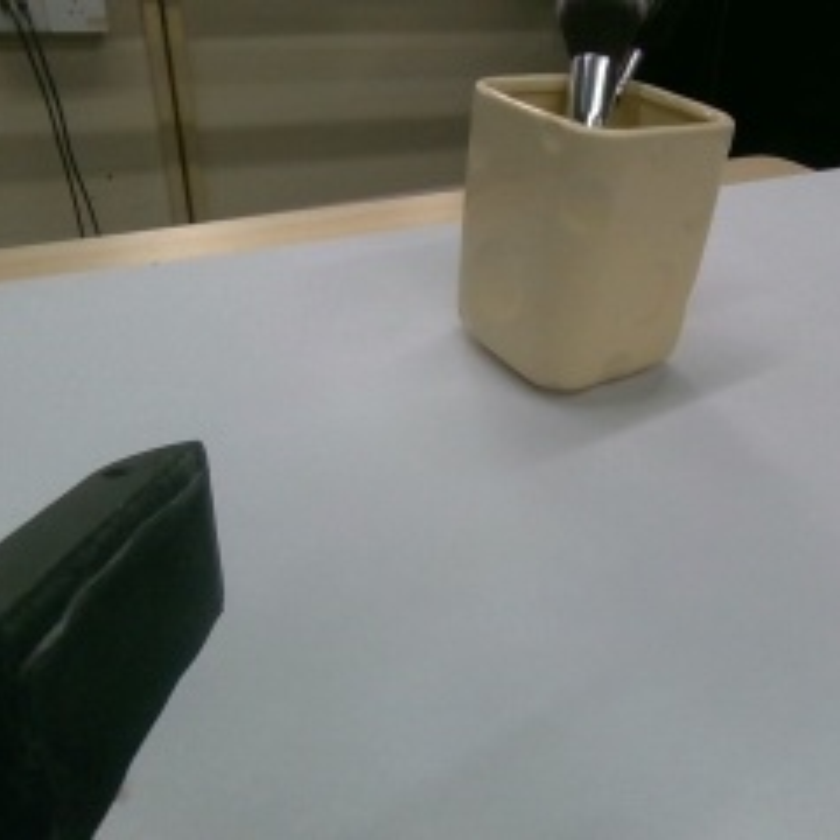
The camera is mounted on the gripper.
Give me the depth of the cup. [cm] Answer in JSON.
=> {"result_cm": 26.6}
width of the cup? [cm] Answer in JSON.
=> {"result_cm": 9.5}
